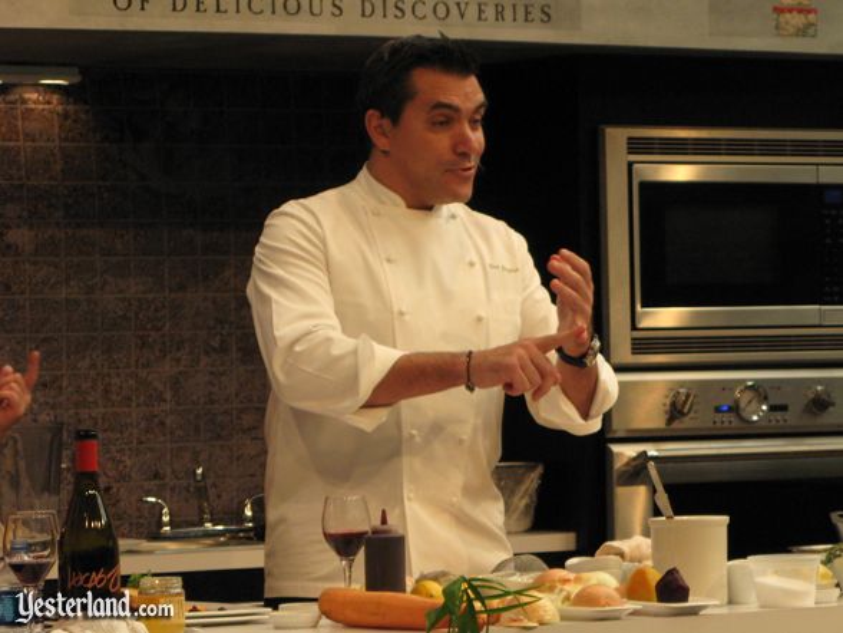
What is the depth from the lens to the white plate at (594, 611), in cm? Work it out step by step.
Edge pixels: (558, 610), (640, 607)
Real size parallel to the image plane ≈ 10.8 cm
Size in the image = √((640 − 558)² + (610 − 607)²) = 82 px
Focal length ≈ 3030 px
Depth = focal length × real size ÷ size in the image = 3030 × 10.8 ÷ 82 = 399.1 cm
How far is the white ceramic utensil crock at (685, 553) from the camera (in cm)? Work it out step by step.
Edge pixels: (692, 515), (692, 600)
Real size parallel to the image plane ≈ 12.2 cm
Size in the image = 600 − 515 = 85 px
Depth = focal length × real size ÷ size in the image = 3030 × 12.2 ÷ 85 = 434.9 cm
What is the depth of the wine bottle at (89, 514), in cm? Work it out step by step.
Edge pixels: (85, 430), (85, 596)
Real size parallel to the image plane ≈ 23.8 cm
Size in the image = 596 − 430 = 166 px
Depth = focal length × real size ÷ size in the image = 3030 × 23.8 ÷ 166 = 434.4 cm
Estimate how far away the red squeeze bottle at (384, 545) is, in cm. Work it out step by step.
Edge pixels: (384, 509), (383, 591)
Real size parallel to the image plane ≈ 11.4 cm
Size in the image = √((384 − 383)² + (591 − 509)²) = 82 px
Depth = focal length × real size ÷ size in the image = 3030 × 11.4 ÷ 82 = 421.2 cm
